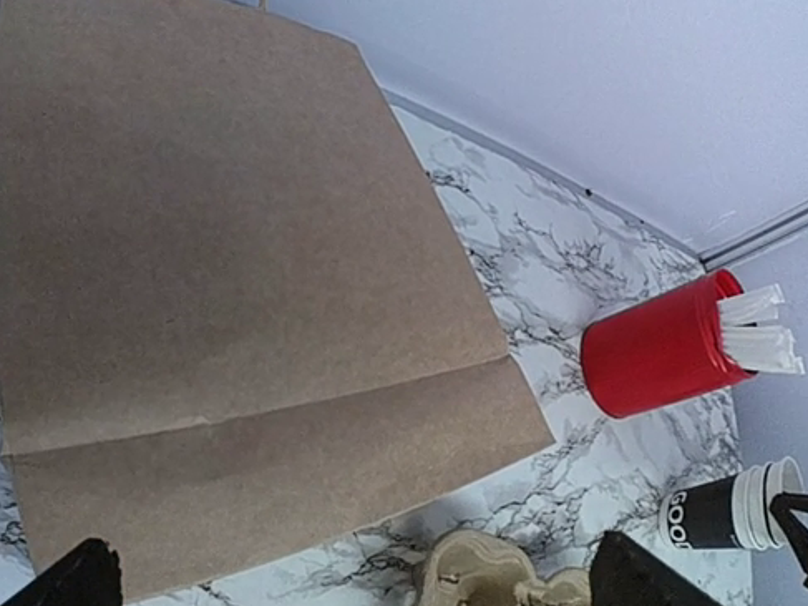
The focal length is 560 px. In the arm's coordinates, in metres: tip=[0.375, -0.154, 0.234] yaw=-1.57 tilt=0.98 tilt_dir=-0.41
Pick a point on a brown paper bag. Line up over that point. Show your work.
Brown paper bag: pixel (251, 354)
Going straight down, the gripper lands at: (199, 549)
Gap right in the picture ≈ 0.019 m
Gap up in the picture ≈ 0.077 m
Picture right, in the arm's axes = (cos(yaw), sin(yaw)) = (cos(-1.57), sin(-1.57)) = (0.001, -1.000)
Picture up, in the arm's axes = (-sin(yaw), cos(yaw)) = (1.000, 0.001)
Move = gap right × picture right + gap up × picture up = 0.019 × (0.001, -1.000) + 0.077 × (1.000, 0.001) = (0.077, -0.019) m
New position = tip + move = (0.375, -0.154) + (0.077, -0.019) = (0.452, -0.173) m
Length of the move = √(0.077² + (-0.019)²) = 0.079 m
Lined up before the move (within 0.02 m)? 0.079 ≥ 0.02, so no
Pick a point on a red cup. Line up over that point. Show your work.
Red cup: pixel (649, 356)
Going straight down, the gripper lands at: (199, 549)
Gap right in the picture ≈ 0.399 m
Gap up in the picture ≈ 0.138 m
Picture right, in the arm's axes = (cos(yaw), sin(yaw)) = (cos(-1.57), sin(-1.57)) = (0.001, -1.000)
Picture up, in the arm's axes = (-sin(yaw), cos(yaw)) = (1.000, 0.001)
Move = gap right × picture right + gap up × picture up = 0.399 × (0.001, -1.000) + 0.138 × (1.000, 0.001) = (0.138, -0.399) m
New position = tip + move = (0.375, -0.154) + (0.138, -0.399) = (0.513, -0.553) m
Length of the move = √(0.138² + (-0.399)²) = 0.422 m
Lined up before the move (within 0.02 m)? 0.422 ≥ 0.02, so no
